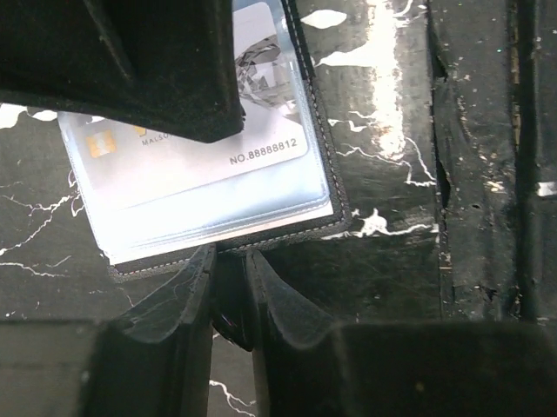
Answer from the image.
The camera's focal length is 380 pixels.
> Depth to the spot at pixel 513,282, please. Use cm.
15.7
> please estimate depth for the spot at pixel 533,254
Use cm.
15.3
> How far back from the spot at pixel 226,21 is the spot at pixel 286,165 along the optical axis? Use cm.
5.9
